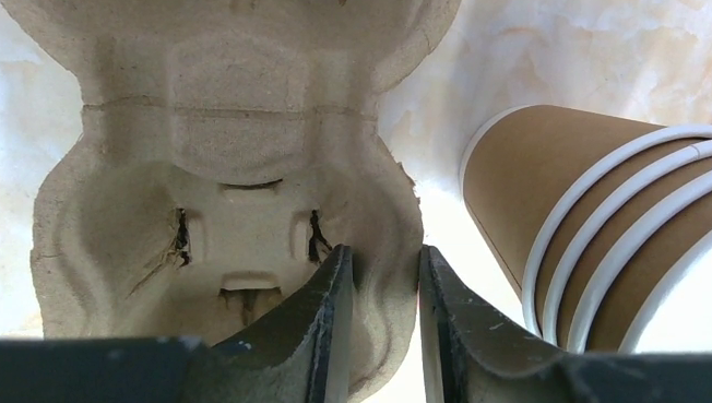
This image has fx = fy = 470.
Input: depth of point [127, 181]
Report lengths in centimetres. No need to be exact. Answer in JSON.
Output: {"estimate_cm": 13}
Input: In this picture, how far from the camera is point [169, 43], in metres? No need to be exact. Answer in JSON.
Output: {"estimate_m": 0.11}
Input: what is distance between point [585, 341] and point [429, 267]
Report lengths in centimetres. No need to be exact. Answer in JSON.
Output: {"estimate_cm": 4}
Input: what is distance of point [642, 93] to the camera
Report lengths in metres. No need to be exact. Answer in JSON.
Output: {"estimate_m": 0.22}
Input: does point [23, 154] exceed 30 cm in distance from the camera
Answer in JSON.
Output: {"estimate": false}
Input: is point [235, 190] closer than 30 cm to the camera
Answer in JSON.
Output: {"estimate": true}
